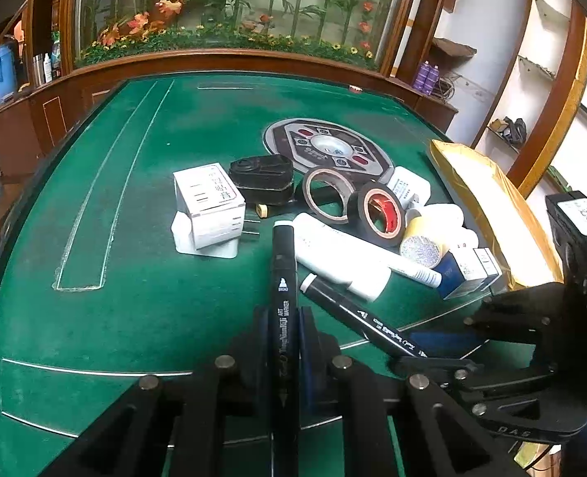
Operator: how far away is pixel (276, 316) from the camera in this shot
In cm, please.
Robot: 11.4 centimeters
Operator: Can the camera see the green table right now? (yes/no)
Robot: yes
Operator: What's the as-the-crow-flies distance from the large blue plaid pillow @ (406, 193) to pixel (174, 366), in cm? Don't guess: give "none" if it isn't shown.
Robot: none
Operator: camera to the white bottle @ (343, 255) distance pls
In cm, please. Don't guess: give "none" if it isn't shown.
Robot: 18.0 centimeters
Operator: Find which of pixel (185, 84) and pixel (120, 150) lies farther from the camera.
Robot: pixel (185, 84)
